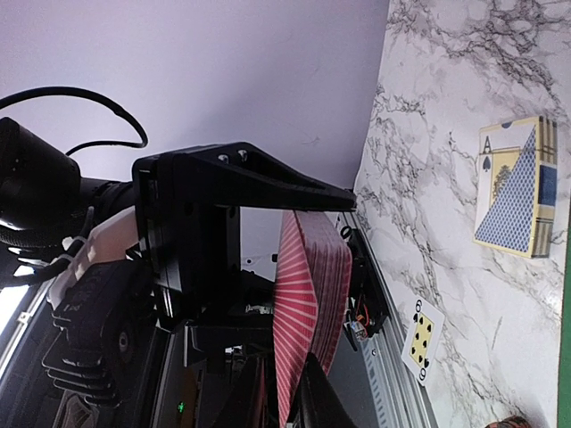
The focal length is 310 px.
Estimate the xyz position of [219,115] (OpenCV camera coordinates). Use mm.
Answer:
(-109, -179, 550)

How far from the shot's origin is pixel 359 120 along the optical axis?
561 millimetres

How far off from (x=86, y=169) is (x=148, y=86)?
250 mm

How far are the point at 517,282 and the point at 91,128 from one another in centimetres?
70.8

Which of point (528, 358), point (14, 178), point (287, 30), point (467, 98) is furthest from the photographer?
point (287, 30)

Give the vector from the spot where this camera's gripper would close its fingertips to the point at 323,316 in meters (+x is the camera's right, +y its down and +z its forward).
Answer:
(0.014, -0.017, 0.003)

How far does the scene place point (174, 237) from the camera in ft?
0.448

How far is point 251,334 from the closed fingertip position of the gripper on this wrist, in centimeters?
6.1

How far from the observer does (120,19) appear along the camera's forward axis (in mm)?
427

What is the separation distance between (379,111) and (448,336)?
1.177ft

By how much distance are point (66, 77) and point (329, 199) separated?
2.045ft

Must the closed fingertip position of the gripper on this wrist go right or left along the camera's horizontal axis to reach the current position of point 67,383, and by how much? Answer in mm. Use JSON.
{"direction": "left", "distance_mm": 65}

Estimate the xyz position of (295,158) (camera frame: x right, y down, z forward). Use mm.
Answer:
(35, -106, 608)

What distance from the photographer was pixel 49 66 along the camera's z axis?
0.458 metres

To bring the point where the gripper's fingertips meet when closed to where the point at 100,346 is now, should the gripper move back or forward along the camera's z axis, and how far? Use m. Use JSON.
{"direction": "back", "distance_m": 0.023}

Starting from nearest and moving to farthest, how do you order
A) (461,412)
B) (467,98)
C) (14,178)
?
(14,178), (461,412), (467,98)

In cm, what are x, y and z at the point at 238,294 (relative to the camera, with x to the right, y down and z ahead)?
(-2.4, 5.0, 18.0)

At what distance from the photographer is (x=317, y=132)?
57.7 centimetres

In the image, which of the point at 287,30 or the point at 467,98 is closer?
the point at 467,98

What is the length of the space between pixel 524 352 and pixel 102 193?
11.99 inches

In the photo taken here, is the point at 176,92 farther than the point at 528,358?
Yes

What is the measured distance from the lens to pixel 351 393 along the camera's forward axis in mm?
468

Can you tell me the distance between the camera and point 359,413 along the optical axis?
420mm

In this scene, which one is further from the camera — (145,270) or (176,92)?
(176,92)

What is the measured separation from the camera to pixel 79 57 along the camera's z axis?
457 mm

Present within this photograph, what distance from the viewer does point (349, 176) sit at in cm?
63.3

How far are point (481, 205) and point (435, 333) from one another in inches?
5.75
